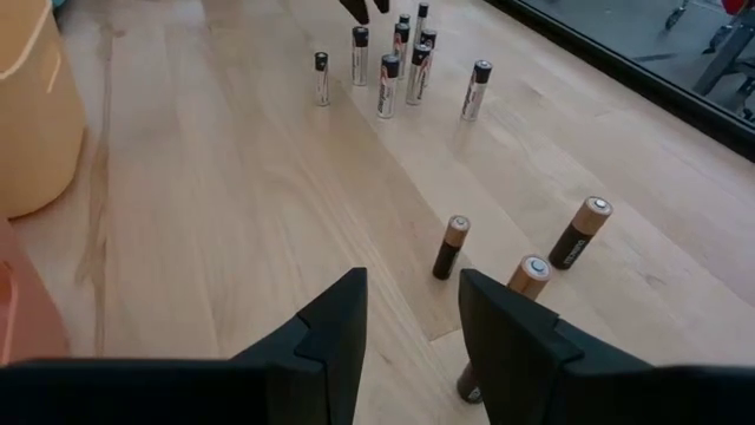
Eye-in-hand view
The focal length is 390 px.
The smallest battery @ (321, 57): how far above or below the gripper axis, as the wrist camera sees it?
=> Up: 66 millimeters.
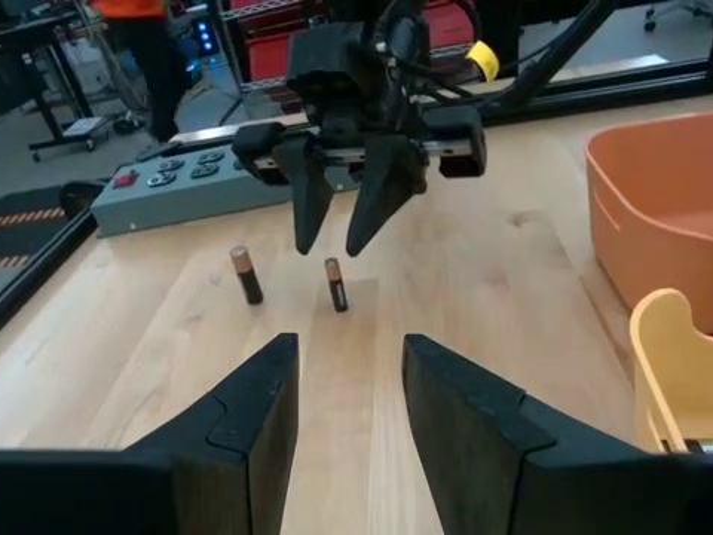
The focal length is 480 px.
The orange bin @ (685, 173): how far above or below the gripper axis, as the wrist camera sees it?
=> Up: 5 millimeters.
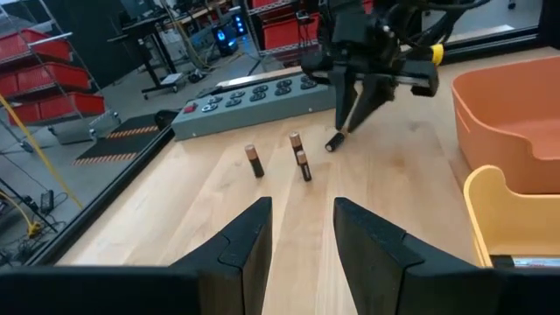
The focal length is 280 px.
The orange bin @ (504, 95): how far above or below the gripper axis, as the wrist camera sees it?
=> Up: 13 millimeters.
